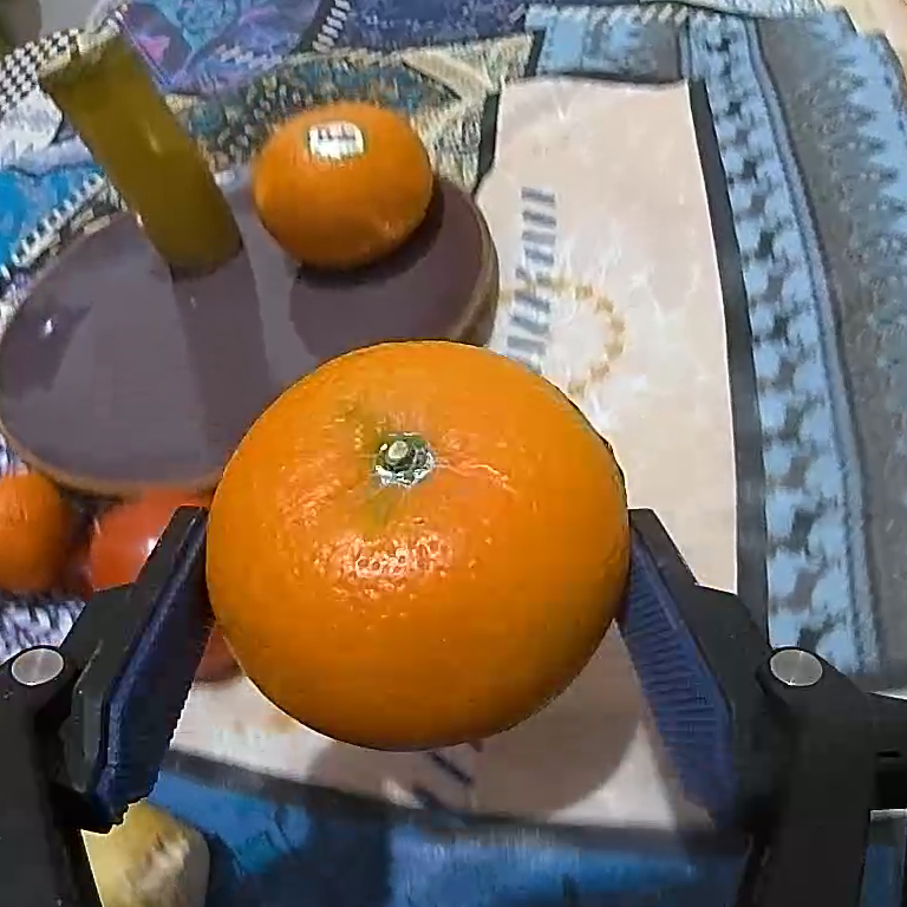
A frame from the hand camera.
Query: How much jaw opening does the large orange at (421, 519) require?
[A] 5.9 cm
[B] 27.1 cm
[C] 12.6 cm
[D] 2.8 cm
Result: [A] 5.9 cm
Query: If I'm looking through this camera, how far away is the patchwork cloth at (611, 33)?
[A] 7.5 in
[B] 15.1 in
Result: [B] 15.1 in
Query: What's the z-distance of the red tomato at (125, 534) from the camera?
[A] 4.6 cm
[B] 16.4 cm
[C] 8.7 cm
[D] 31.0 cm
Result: [B] 16.4 cm
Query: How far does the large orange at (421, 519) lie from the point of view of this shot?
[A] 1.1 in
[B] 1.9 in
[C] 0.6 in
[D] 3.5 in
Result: [D] 3.5 in
